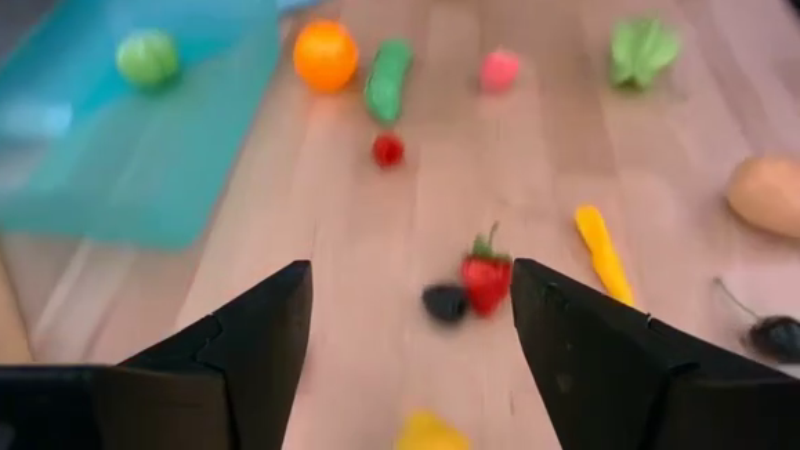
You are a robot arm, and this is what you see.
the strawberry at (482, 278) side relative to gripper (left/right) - right
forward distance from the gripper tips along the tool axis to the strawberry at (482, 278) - 131 mm
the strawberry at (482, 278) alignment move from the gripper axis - 59 mm to the right, then 71 mm down
